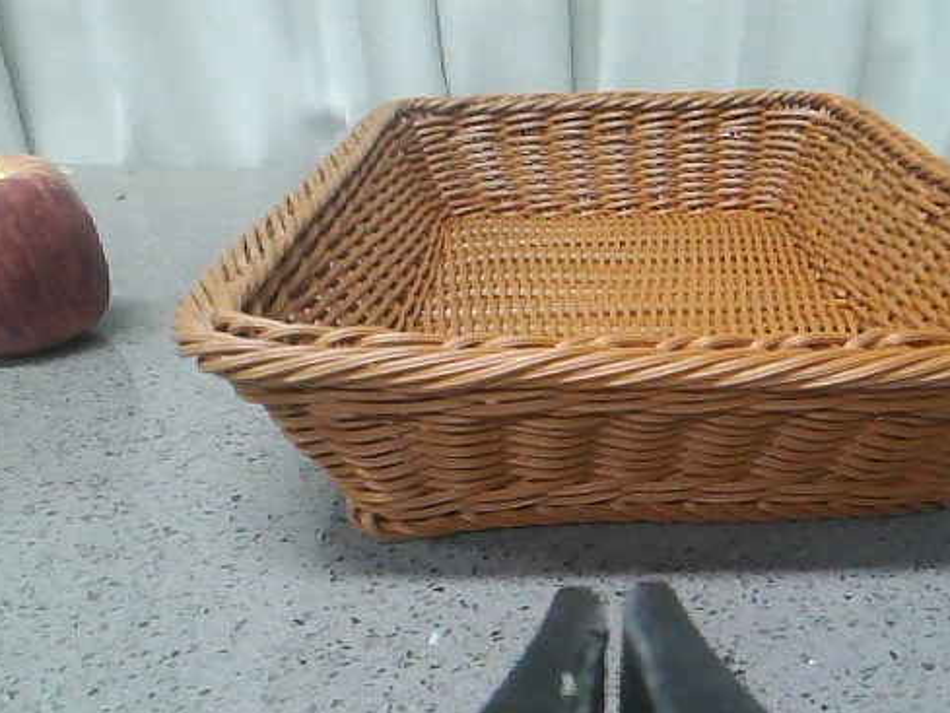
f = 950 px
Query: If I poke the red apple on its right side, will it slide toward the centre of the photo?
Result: no
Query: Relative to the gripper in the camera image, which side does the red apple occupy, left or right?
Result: left
